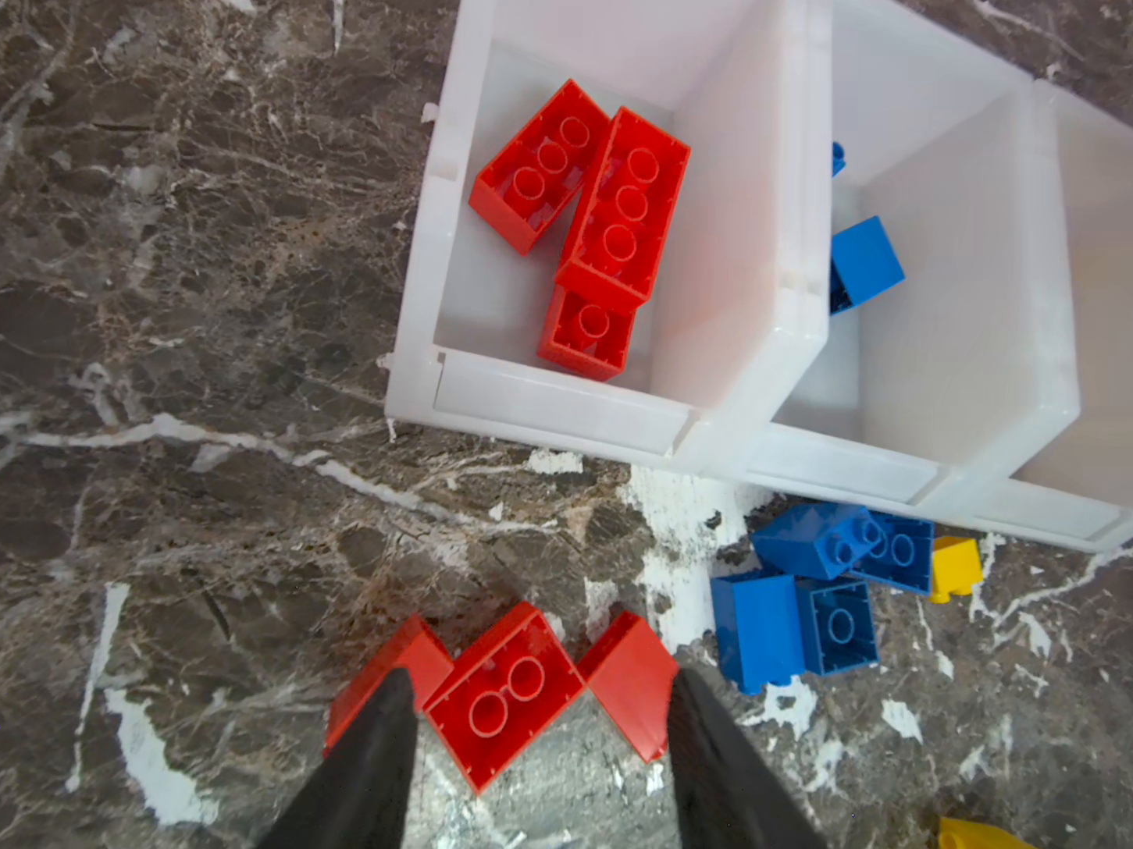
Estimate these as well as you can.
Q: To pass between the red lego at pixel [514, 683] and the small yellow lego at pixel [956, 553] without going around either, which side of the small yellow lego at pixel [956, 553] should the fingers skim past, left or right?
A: Left.
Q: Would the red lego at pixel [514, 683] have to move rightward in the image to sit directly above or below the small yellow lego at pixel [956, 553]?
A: Yes.
